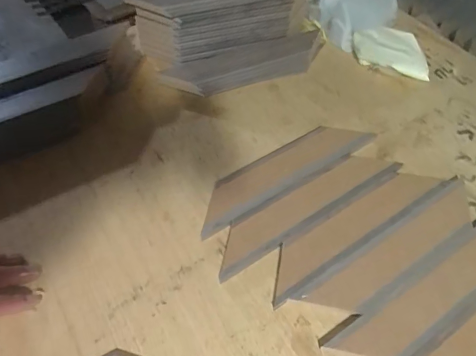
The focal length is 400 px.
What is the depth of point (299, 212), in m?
0.385
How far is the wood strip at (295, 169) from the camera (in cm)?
41.7
